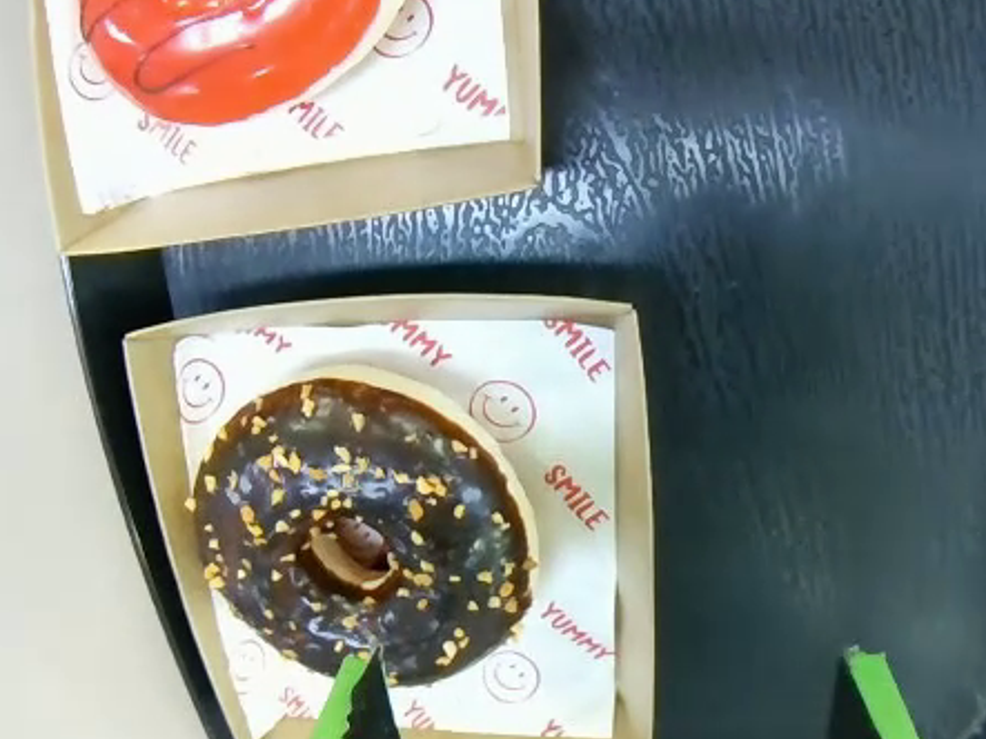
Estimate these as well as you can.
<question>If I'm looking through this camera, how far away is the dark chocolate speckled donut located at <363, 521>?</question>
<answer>about 18.1 centimeters</answer>
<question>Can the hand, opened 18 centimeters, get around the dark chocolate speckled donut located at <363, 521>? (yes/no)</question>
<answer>yes</answer>
